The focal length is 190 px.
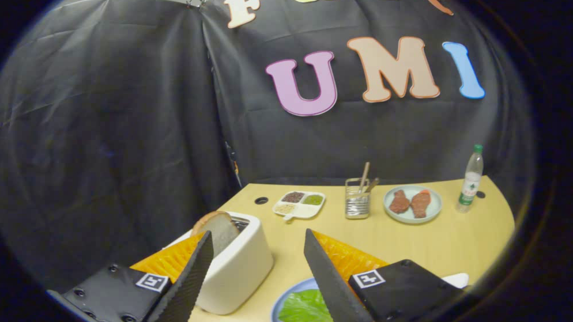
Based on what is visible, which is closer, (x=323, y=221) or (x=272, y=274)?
(x=272, y=274)

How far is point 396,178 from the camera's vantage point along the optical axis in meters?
0.773

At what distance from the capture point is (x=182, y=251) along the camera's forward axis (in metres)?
0.096

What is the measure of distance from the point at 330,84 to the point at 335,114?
5.95 inches

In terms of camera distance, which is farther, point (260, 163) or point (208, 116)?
point (260, 163)

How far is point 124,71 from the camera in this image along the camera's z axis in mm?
446

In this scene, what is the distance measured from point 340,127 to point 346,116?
6.1 centimetres

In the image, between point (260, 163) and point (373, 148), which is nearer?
point (373, 148)

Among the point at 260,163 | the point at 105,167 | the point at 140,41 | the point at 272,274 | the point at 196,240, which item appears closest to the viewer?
the point at 196,240

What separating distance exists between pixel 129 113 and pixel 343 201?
2.905 feet

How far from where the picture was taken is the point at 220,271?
0.709 feet

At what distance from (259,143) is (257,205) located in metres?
0.412

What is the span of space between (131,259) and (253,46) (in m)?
1.255

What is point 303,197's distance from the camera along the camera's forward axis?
2.237 feet

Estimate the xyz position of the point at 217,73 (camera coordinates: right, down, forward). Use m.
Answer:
(-0.358, -0.545, 0.864)

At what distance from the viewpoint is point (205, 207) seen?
33.34 inches

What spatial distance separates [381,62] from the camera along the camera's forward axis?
24.40 inches

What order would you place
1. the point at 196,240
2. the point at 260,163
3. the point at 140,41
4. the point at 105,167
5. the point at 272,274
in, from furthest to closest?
the point at 260,163, the point at 140,41, the point at 105,167, the point at 272,274, the point at 196,240

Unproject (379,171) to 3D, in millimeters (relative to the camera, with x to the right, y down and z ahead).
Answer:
(432, 54, 797)

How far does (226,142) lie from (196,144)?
0.198 m

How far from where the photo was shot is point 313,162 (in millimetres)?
904

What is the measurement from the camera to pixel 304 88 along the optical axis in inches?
31.47

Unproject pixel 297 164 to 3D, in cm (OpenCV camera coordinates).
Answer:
(5.4, 2.0, 93.9)
